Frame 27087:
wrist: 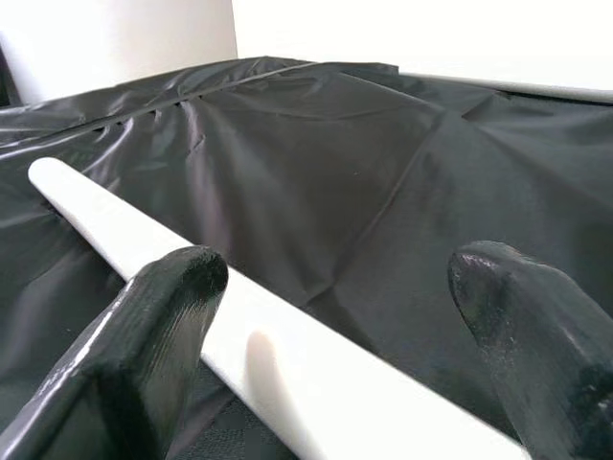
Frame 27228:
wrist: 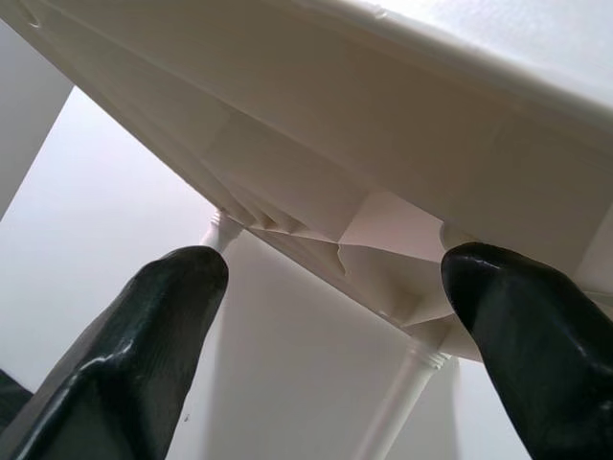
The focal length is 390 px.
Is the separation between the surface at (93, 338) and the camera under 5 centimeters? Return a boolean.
False
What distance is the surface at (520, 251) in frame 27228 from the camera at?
Approximately 8.5 centimeters
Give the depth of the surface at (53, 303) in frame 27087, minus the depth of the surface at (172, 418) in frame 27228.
11.5 centimeters
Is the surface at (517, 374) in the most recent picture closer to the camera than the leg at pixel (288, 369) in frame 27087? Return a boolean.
True
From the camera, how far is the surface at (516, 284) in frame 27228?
Approximately 7.4 centimeters
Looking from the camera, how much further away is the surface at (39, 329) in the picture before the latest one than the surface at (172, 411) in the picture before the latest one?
Approximately 9.7 centimeters
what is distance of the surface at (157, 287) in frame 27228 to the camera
Approximately 7.0 centimeters
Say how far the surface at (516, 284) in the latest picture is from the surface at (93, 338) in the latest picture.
Approximately 7.5 centimeters
